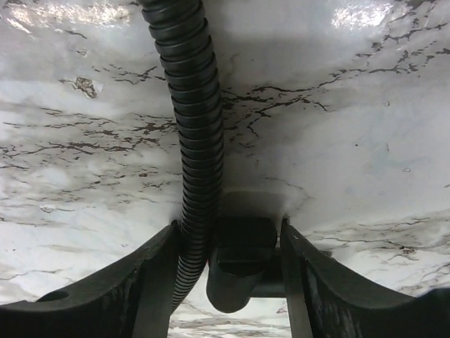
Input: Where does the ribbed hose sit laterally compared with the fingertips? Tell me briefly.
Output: Looks like 0.010 m to the left.
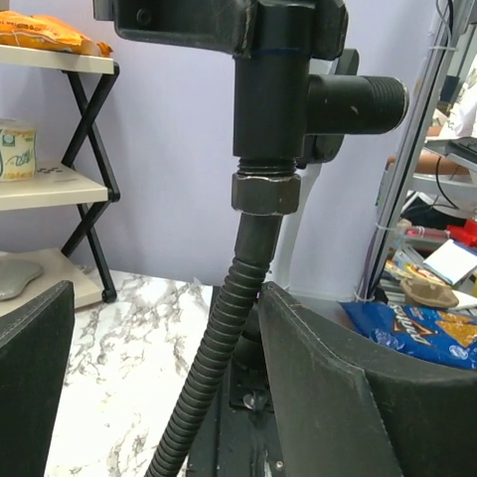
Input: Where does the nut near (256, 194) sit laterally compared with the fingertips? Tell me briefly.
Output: Looks like 0.029 m to the right.
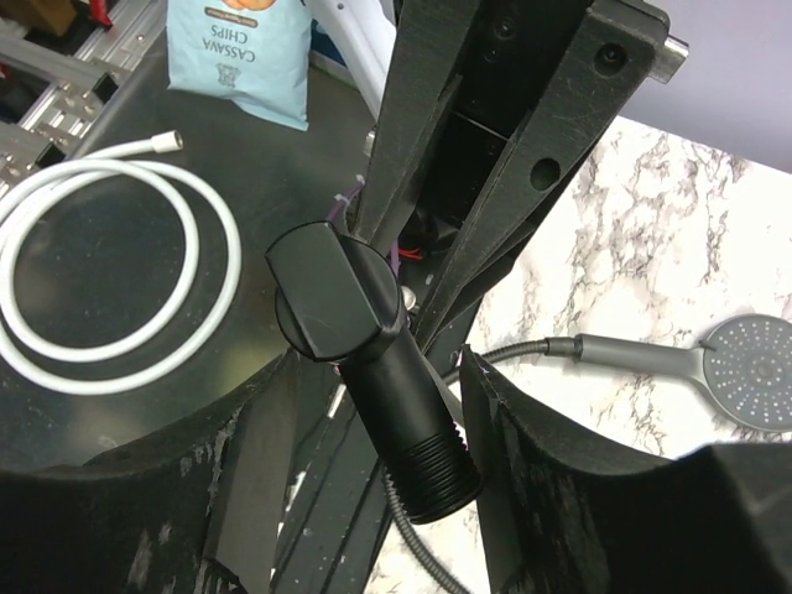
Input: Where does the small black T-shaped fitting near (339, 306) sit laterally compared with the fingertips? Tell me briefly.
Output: Looks like 0.004 m to the left.
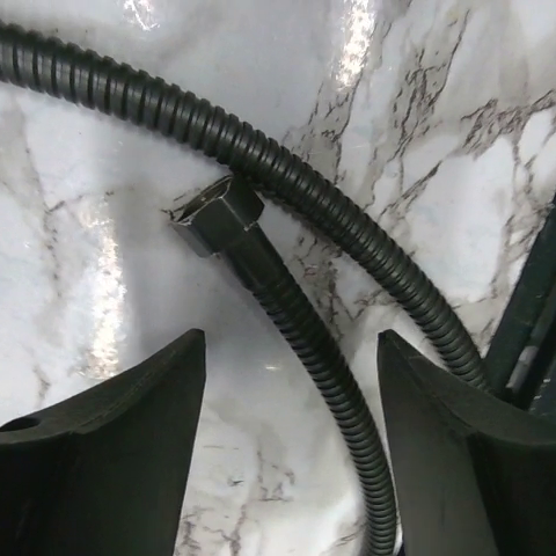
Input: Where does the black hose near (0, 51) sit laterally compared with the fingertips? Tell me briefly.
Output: Looks like 0.067 m to the left.
